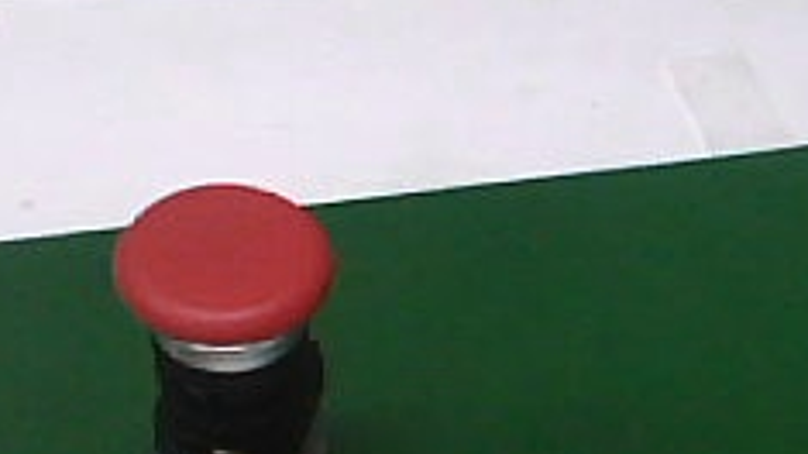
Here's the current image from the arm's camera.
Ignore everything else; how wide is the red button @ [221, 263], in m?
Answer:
0.038 metres
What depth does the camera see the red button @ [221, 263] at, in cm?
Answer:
29.3 centimetres
